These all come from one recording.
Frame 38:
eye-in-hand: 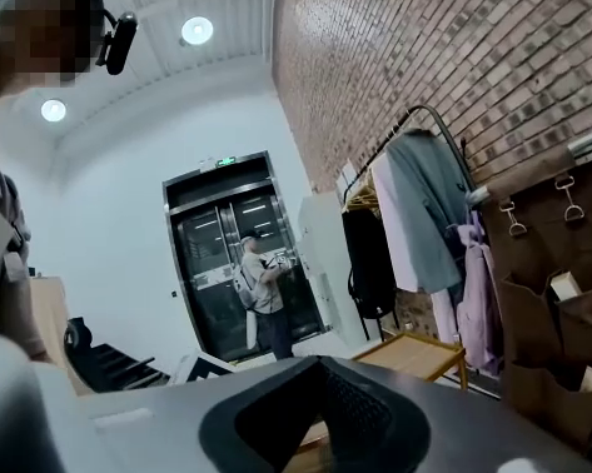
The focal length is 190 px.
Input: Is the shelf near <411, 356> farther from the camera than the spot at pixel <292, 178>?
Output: Nope
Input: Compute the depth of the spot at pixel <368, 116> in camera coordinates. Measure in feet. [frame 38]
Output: 4.2 feet
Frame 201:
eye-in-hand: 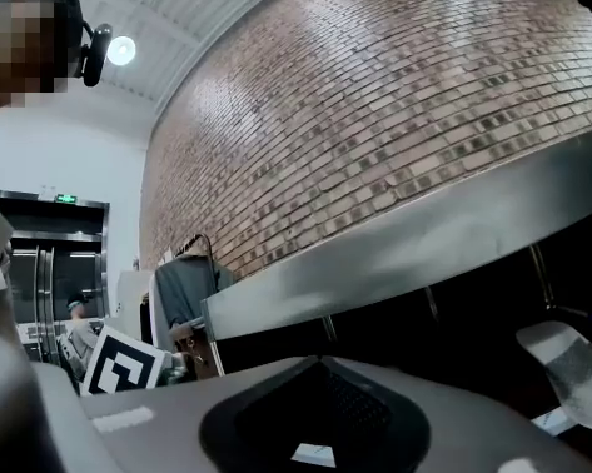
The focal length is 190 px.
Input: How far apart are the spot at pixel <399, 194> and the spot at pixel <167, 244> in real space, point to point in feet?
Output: 7.2 feet
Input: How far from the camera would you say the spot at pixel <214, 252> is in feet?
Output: 4.2 feet
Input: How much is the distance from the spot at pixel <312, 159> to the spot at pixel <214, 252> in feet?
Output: 2.9 feet
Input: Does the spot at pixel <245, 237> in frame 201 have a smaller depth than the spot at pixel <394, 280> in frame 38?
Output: Yep
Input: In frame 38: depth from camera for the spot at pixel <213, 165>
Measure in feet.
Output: 10.9 feet
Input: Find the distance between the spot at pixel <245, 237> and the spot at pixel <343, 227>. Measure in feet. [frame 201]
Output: 1.9 feet
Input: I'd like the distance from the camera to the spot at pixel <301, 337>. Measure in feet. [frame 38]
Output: 8.9 feet
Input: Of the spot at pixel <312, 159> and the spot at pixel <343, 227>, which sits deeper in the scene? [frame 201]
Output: The spot at pixel <312, 159>
